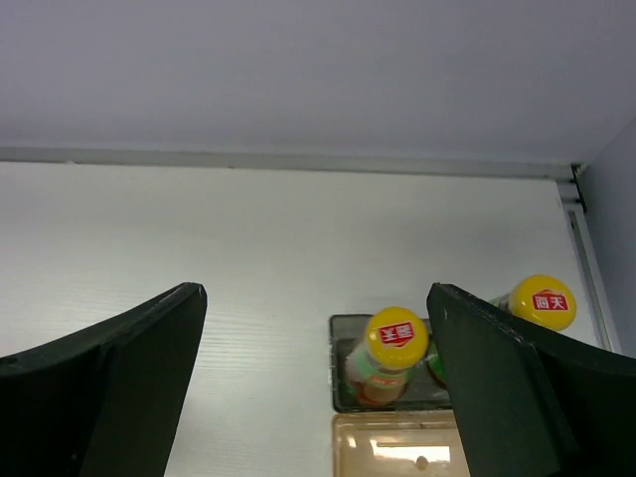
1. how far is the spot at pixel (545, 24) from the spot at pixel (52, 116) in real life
~55.2 centimetres.
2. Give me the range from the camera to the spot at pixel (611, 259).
~43.9 centimetres.
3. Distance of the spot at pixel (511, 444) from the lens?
~8.7 centimetres.
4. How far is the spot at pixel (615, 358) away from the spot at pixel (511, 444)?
~2.9 centimetres.
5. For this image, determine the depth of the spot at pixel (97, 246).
~45.2 centimetres.
